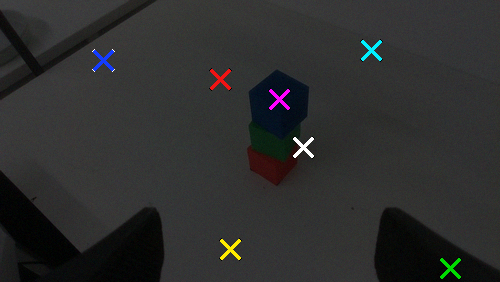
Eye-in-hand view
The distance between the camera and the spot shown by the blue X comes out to 68.6 cm.
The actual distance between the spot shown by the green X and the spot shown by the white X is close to 45.3 cm.
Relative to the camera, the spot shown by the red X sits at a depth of 62.9 cm.
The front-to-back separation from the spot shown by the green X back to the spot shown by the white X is 45.1 cm.
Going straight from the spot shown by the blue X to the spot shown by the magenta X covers 44.7 cm.
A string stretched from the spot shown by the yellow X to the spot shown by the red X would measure 30.7 cm.
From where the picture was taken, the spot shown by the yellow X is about 44.6 cm away.
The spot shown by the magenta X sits 38.8 cm from the camera.
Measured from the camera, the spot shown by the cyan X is 64.7 cm away.
